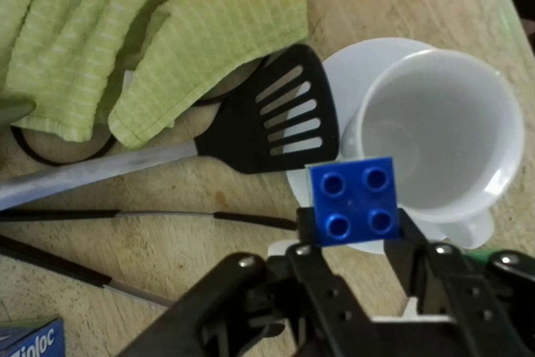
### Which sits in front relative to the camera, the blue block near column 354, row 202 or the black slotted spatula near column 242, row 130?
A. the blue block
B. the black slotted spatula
A

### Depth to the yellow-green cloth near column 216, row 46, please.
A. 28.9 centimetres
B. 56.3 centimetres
A

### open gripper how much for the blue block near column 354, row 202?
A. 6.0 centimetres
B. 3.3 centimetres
B

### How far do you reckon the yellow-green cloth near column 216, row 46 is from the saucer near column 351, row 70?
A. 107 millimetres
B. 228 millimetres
A

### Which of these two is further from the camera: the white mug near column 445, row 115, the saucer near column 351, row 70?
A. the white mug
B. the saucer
B

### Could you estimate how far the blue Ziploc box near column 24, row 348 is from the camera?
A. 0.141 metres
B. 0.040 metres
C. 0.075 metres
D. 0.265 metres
D

